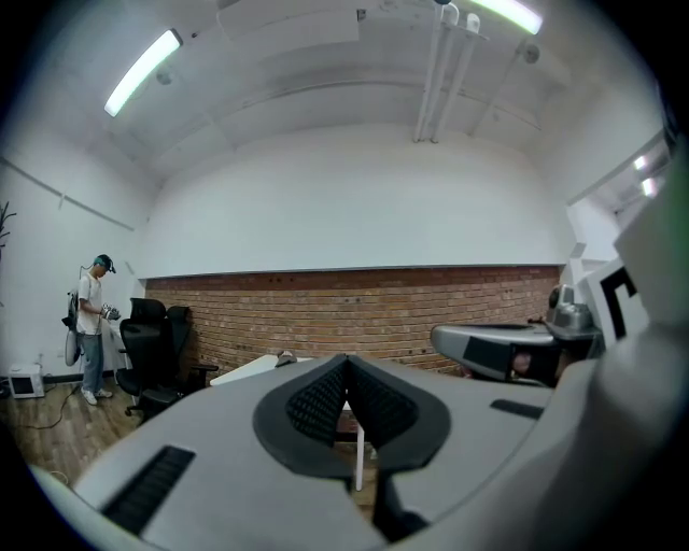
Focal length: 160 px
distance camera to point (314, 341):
1.2 m.
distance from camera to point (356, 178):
1.3 m.
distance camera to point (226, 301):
1.3 m.
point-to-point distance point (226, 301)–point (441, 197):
2.1 m.
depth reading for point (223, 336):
1.3 m.
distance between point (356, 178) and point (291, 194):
0.6 m.
